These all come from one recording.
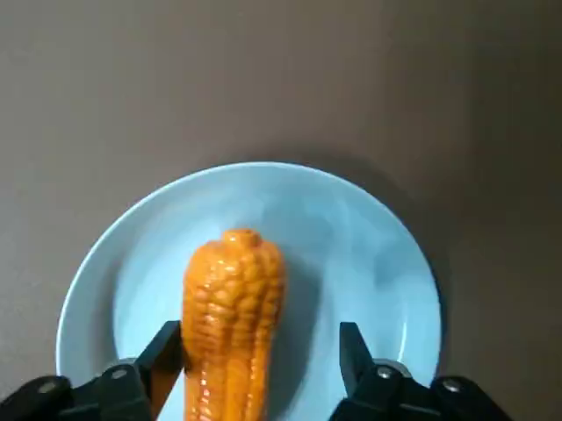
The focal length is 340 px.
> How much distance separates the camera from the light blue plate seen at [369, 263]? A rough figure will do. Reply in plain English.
I'd estimate 0.18 meters.
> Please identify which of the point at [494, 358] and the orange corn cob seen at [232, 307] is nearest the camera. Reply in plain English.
That would be the orange corn cob seen at [232, 307].
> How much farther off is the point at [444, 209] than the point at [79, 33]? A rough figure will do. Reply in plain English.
Estimated 0.04 meters.
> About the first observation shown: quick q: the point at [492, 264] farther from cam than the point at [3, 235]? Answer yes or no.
yes
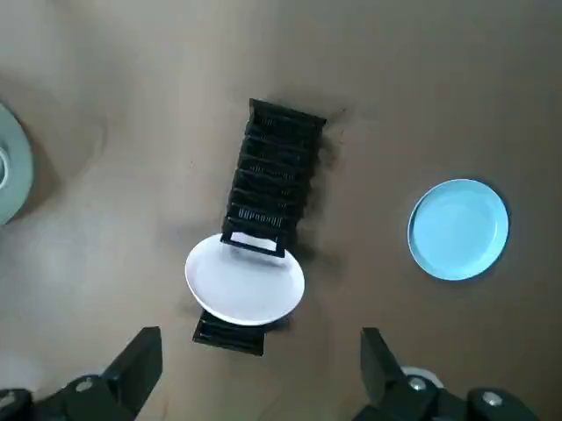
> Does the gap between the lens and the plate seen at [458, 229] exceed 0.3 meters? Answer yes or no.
yes
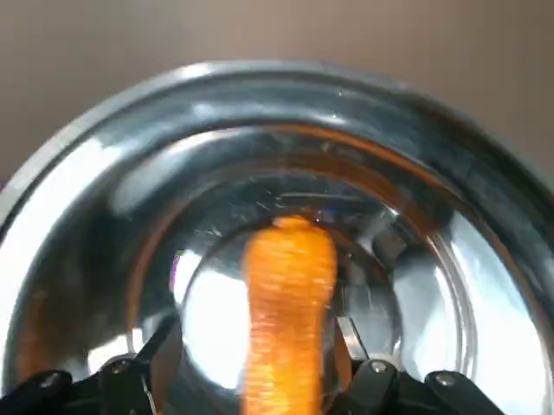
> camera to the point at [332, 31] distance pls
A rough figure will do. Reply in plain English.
Depth: 0.24 meters.
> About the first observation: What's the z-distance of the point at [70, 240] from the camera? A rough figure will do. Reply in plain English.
Roughly 0.16 meters from the viewpoint.
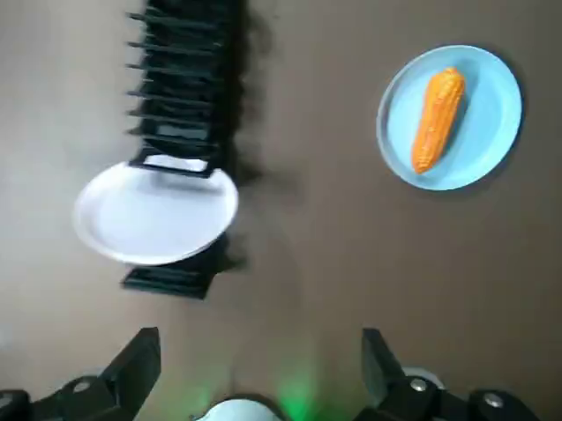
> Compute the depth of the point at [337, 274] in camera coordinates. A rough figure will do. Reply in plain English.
Depth: 0.54 meters.
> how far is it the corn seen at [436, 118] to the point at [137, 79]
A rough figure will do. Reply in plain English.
I get 0.39 meters.
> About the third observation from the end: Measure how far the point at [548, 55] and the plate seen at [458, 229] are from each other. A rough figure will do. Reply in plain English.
Roughly 0.33 meters.
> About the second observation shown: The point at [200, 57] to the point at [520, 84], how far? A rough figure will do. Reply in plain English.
Close to 0.55 meters.
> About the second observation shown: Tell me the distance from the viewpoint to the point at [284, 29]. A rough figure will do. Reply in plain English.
Approximately 0.55 meters.
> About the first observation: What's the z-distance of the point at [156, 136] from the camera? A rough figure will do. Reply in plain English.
I'd say 0.16 meters.
